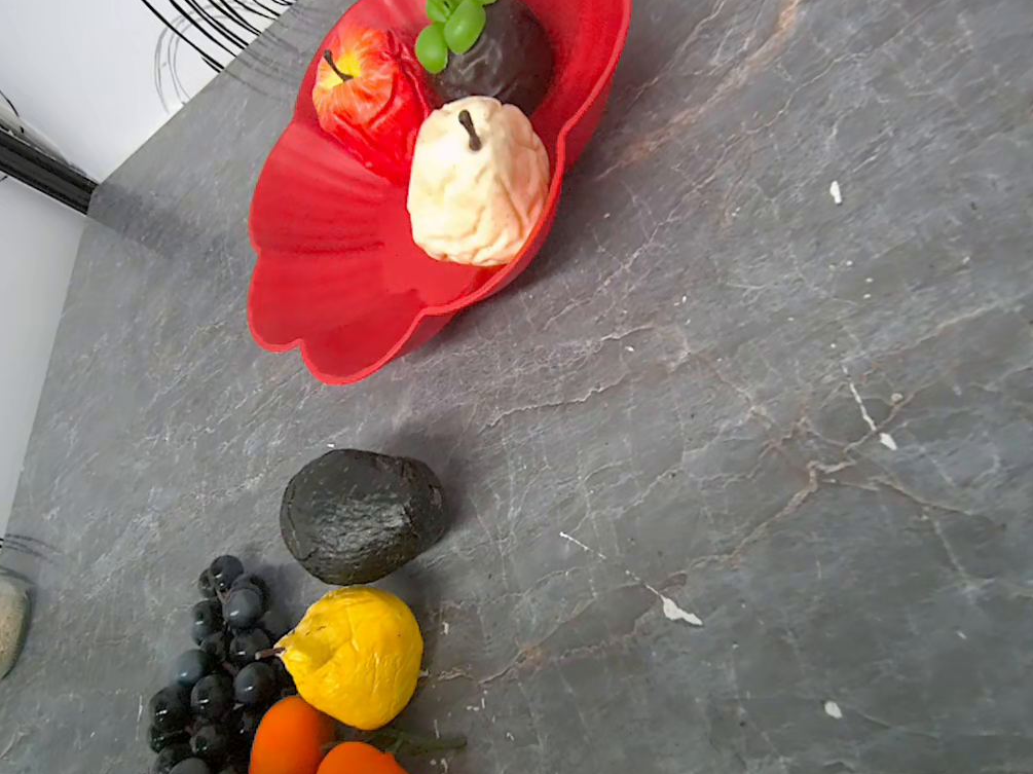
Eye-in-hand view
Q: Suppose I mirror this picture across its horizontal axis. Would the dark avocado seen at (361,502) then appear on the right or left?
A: left
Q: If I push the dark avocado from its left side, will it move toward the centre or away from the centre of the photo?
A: toward the centre
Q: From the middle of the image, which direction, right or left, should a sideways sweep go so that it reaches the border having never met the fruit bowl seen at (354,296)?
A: right
